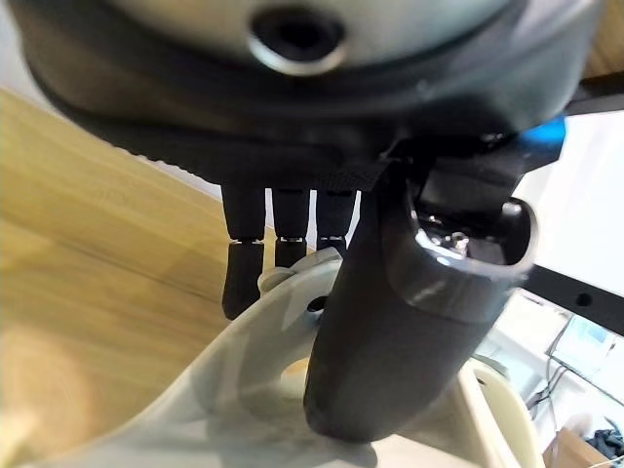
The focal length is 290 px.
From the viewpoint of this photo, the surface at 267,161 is 6.1 centimeters away.
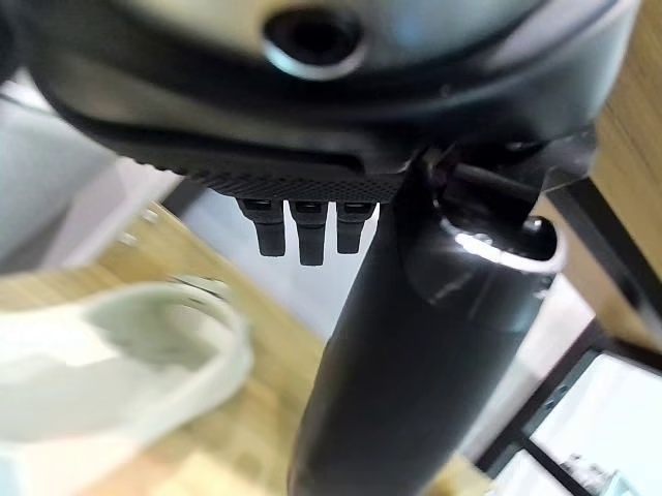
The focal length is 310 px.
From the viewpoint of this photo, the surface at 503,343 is 5.6 centimeters away.
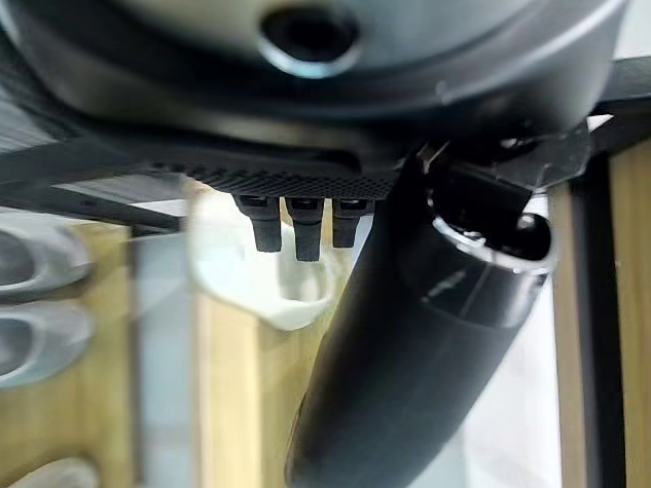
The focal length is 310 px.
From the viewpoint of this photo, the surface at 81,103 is 4.9 centimeters away.
